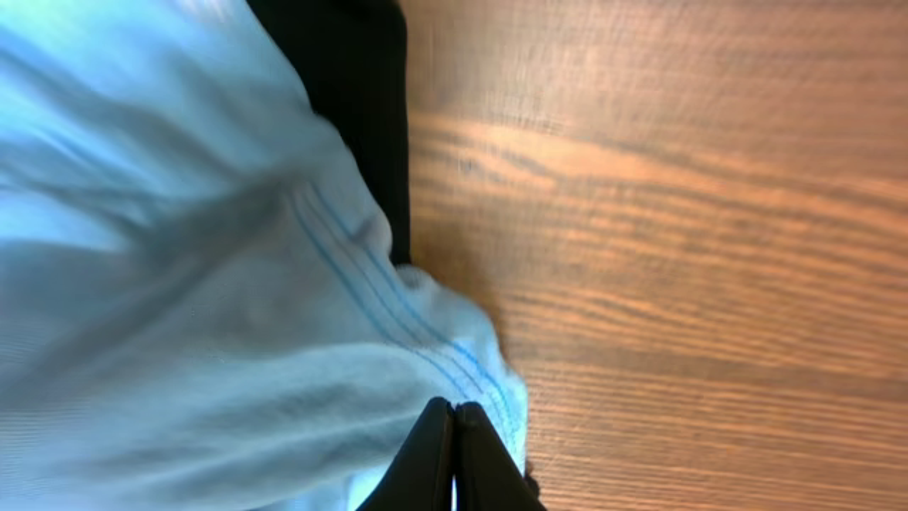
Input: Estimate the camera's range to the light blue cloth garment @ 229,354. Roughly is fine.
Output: 131 millimeters
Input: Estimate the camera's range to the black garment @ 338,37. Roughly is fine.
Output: 124 millimeters
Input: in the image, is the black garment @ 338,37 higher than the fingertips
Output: yes
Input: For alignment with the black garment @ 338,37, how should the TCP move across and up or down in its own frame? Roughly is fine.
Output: 31 millimeters left, then 71 millimeters up
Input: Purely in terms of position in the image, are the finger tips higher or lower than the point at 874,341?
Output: lower
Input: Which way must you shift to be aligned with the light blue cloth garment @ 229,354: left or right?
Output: left
